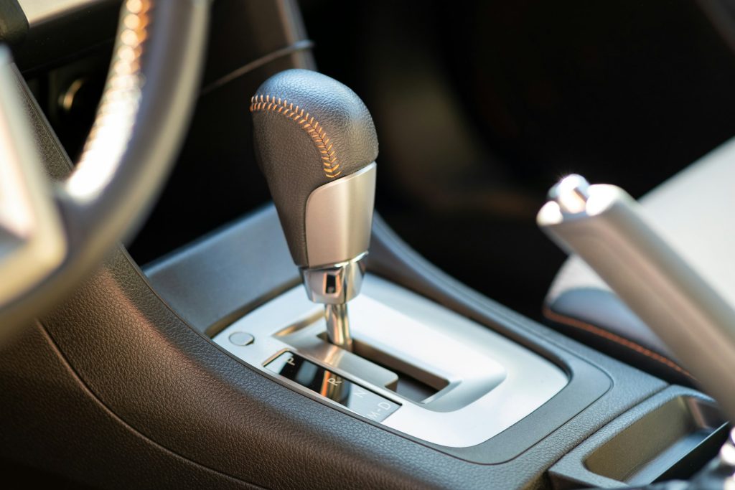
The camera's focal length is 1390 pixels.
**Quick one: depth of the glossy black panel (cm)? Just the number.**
64.4

